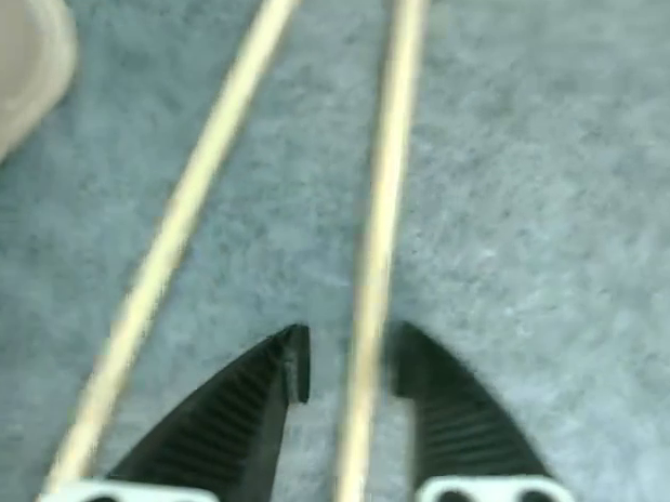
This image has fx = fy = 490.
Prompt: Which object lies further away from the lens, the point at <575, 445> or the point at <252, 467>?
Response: The point at <575, 445>.

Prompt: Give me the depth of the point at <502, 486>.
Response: Approx. 3.1 inches.

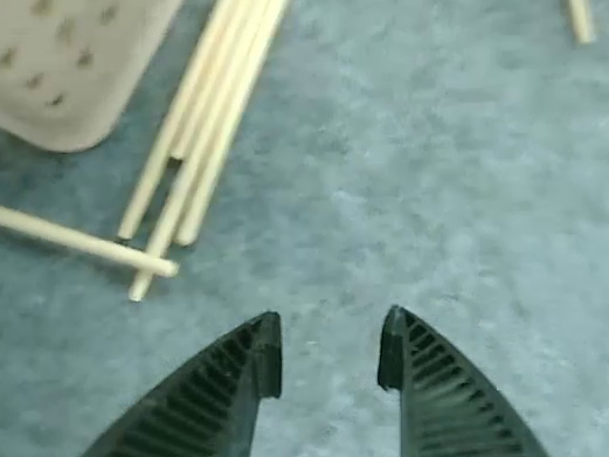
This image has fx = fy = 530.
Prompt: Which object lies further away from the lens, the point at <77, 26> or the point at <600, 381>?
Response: The point at <600, 381>.

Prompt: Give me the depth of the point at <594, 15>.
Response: Approx. 8.1 inches.

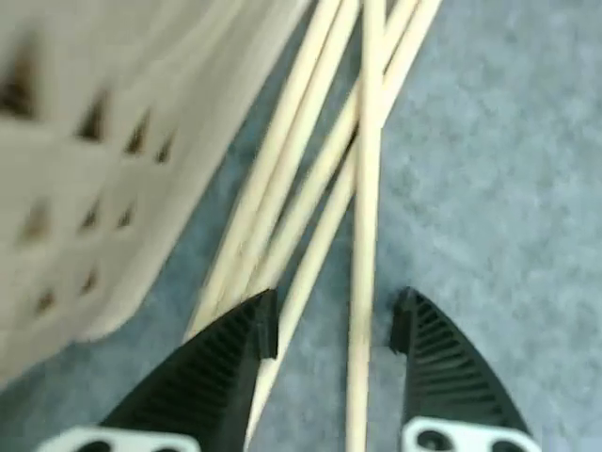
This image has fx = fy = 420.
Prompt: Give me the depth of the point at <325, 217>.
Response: Approx. 4.9 inches.

